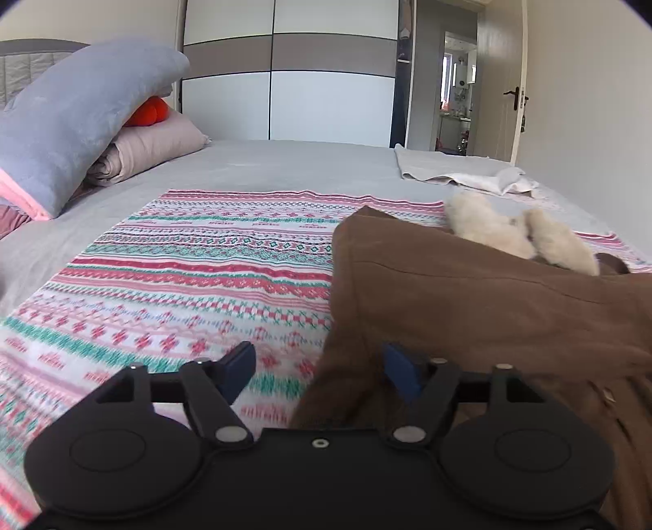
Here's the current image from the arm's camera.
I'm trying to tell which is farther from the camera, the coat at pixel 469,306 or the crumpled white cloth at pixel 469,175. The crumpled white cloth.
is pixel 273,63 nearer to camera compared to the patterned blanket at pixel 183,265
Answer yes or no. No.
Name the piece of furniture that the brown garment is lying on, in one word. Bed
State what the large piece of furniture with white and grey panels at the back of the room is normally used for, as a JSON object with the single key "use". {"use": "storing clothes"}
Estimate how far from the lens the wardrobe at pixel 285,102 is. ~184.0 centimetres.
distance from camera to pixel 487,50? ~175.3 centimetres.
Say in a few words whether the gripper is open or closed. It is open
